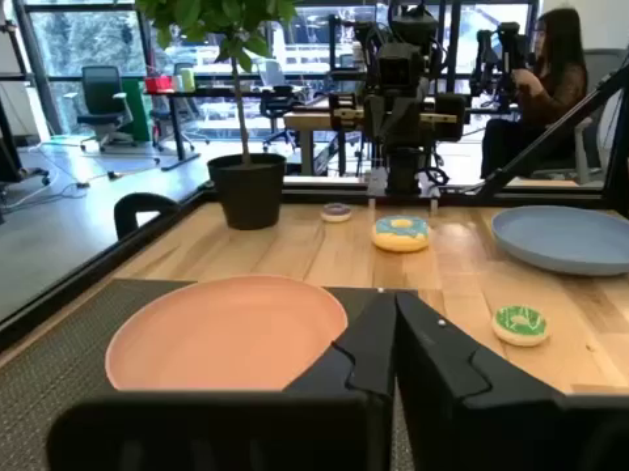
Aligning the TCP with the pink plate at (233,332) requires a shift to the left.
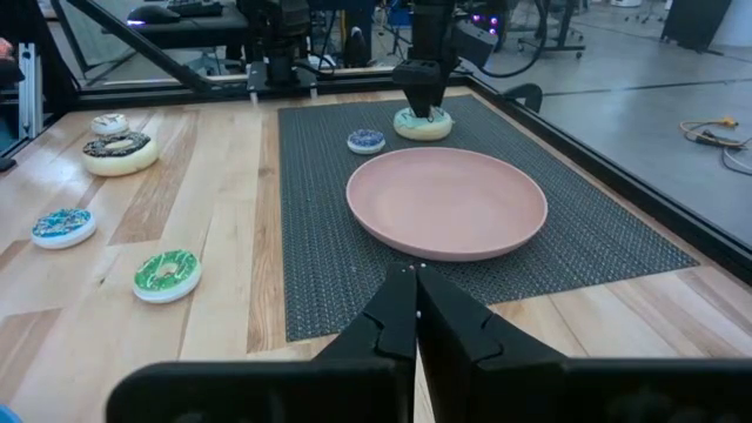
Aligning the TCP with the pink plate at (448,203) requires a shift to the right.
